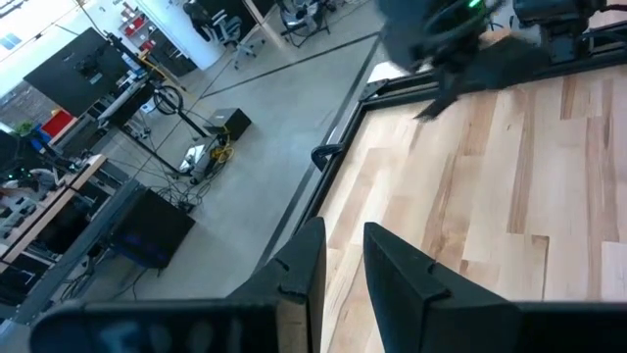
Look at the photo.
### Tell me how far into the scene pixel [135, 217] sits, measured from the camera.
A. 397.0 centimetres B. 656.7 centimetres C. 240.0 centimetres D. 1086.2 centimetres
C

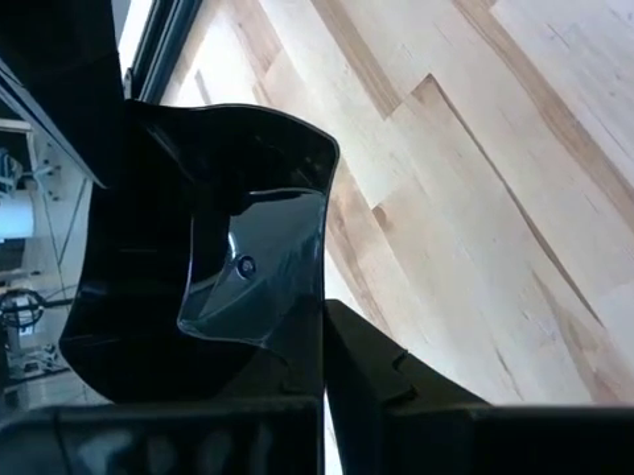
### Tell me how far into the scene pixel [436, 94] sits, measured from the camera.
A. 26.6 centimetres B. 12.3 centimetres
A

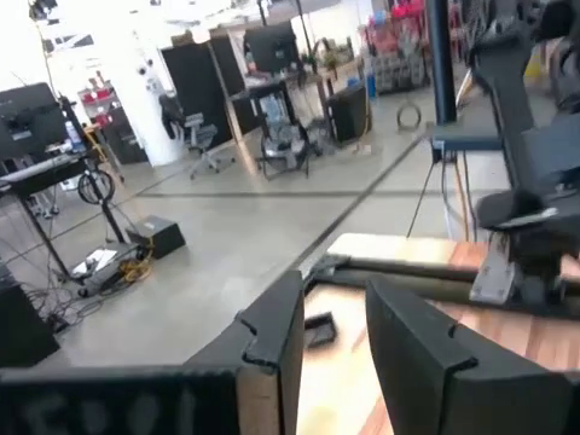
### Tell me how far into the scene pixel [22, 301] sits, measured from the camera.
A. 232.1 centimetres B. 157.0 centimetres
A

